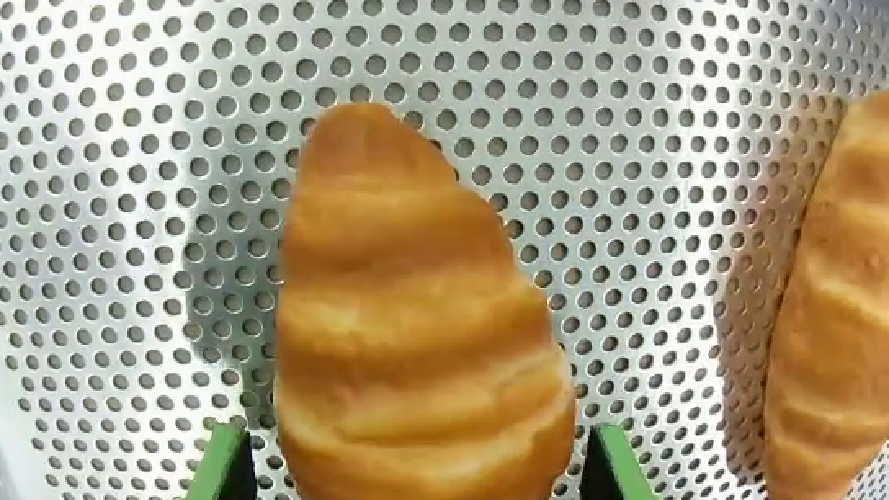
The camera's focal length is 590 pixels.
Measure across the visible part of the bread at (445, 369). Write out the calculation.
Actual size ≈ 6.3 cm
Edges: (279, 366), (569, 372)
Size in the image = sqrt((569 - 279)^2 + (372 - 366)^2) = 290 px
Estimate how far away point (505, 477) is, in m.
0.12
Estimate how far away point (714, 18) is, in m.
0.14
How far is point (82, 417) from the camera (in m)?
0.15
